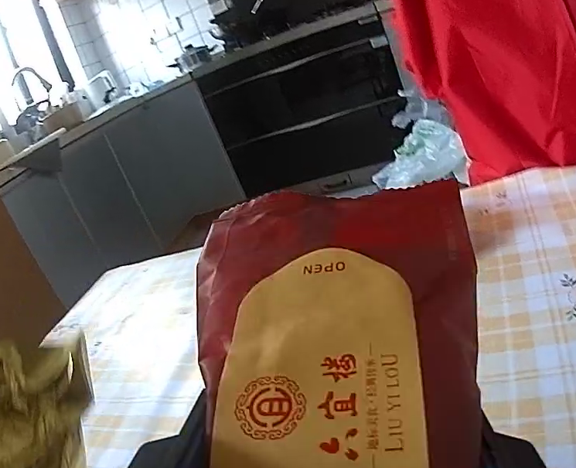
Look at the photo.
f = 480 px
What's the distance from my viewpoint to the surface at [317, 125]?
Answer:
2.148 m
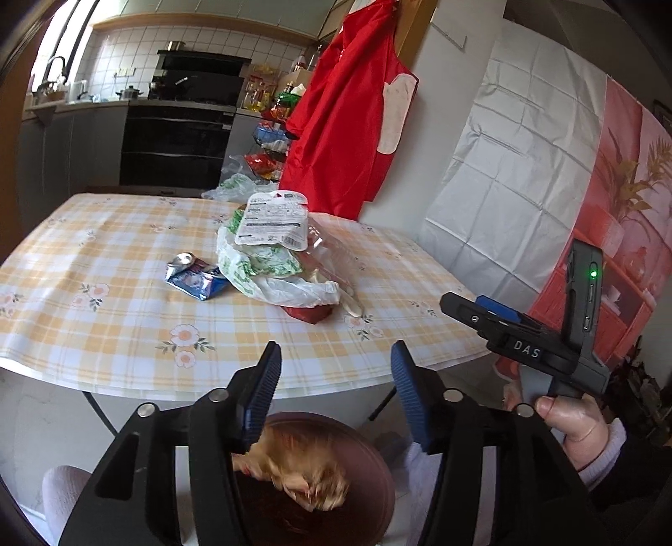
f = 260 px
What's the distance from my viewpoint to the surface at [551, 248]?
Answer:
0.715 m
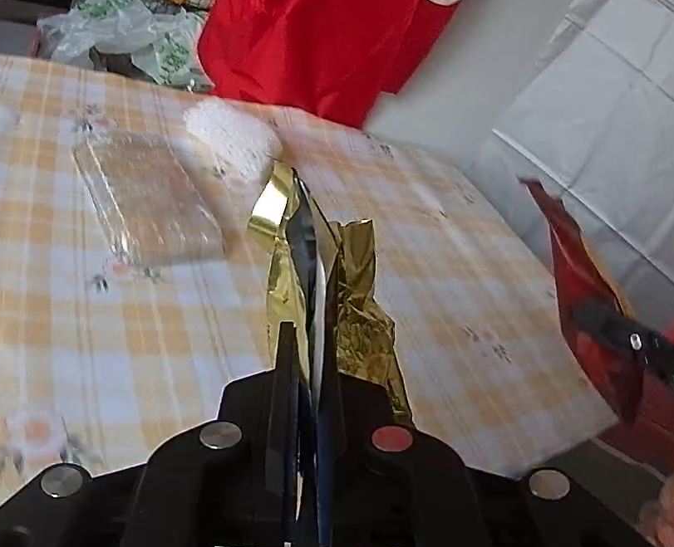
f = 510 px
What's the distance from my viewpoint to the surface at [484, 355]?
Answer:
0.558 m
